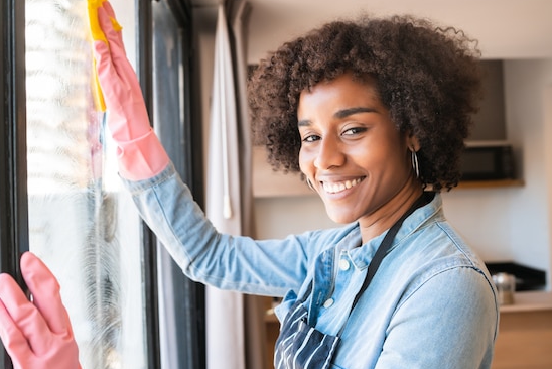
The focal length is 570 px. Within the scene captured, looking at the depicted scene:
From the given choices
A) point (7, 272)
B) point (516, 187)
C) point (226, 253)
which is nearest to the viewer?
point (7, 272)

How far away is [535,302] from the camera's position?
9.87 feet

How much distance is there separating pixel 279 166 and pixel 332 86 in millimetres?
394

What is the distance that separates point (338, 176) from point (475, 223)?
424 cm

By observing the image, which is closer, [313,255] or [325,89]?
[325,89]

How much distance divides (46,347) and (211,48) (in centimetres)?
203

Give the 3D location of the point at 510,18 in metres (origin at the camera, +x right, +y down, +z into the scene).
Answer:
(1.22, -0.86, 2.94)

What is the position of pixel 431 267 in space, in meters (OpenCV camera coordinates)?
(0.22, 0.12, 0.81)

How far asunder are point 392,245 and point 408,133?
0.65 ft

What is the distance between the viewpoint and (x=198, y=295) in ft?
7.89

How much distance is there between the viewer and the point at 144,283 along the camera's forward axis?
1444mm

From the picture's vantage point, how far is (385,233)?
0.98 meters

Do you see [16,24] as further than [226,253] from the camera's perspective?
No

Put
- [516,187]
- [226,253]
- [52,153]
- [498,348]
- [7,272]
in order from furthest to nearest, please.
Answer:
[516,187] > [498,348] > [226,253] > [52,153] > [7,272]

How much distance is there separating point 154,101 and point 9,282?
45.6 inches

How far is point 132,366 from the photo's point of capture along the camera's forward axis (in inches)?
54.5

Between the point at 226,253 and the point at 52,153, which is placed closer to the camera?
the point at 52,153

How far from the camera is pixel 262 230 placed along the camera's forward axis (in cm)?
468

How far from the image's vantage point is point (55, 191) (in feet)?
3.01

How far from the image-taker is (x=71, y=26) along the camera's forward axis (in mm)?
1007

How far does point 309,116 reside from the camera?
0.98 meters

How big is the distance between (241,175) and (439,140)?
1333 mm

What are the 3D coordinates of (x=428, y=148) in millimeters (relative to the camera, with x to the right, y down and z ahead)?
(271, -64, 1003)
